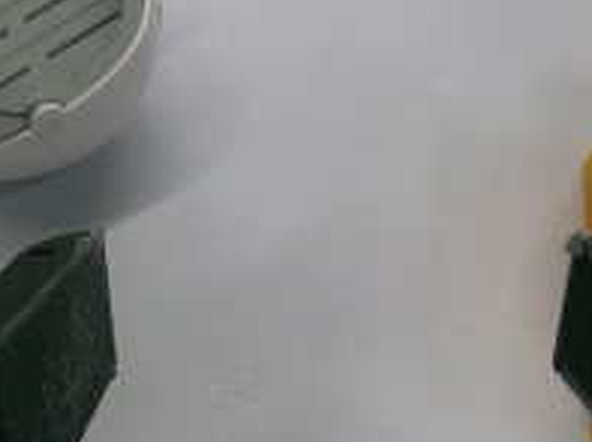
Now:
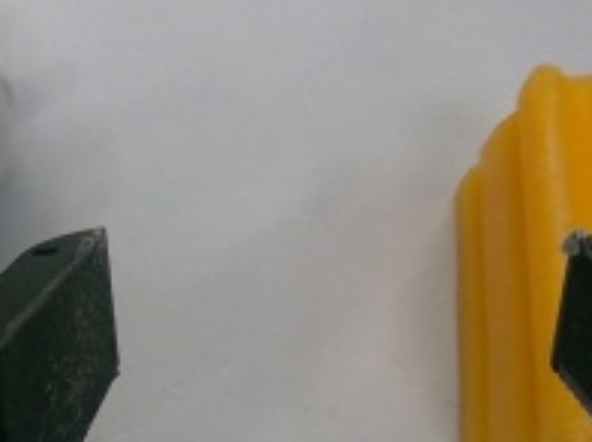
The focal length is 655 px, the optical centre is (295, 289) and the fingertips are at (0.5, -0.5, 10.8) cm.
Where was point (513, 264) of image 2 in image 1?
out of view
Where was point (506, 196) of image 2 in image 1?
out of view
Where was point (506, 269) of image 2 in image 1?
out of view
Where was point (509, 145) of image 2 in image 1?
out of view
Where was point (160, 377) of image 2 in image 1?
[284, 322]
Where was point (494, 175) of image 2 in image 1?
out of view
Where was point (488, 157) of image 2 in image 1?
out of view
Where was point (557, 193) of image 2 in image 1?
out of view
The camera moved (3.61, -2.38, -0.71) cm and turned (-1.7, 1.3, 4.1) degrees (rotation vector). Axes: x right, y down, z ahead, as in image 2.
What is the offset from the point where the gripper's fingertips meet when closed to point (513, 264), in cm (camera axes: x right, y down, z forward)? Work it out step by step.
Match in image 1: out of view, so can't triangulate
Depth ≈ 18.3 cm
Right of the camera = (x − centre x) × depth / focal length = (513 − 295) × 18.3 / 655 = 6.1 cm
Down from the camera = (y − centre y) × depth / focal length = (264 − 289) × 18.3 / 655 = -0.7 cm
Offset = (right, down, depth) − fingertips = (6.1, -0.7, 18.3) − (0.5, -0.5, 10.8) = (5.6, -0.2, 7.5) cm
If I closed now, would that point be between the fingertips? no
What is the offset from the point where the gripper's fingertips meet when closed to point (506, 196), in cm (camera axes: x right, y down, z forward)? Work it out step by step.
Match in image 1: out of view, so can't triangulate
Depth ≈ 19.4 cm
Right of the camera = (x − centre x) × depth / focal length = (506 − 295) × 19.4 / 655 = 6.2 cm
Down from the camera = (y − centre y) × depth / focal length = (196 − 289) × 19.4 / 655 = -2.8 cm
Offset = (right, down, depth) − fingertips = (6.2, -2.8, 19.4) − (0.5, -0.5, 10.8) = (5.7, -2.3, 8.6) cm
If I closed now, would that point be between the fingertips? no
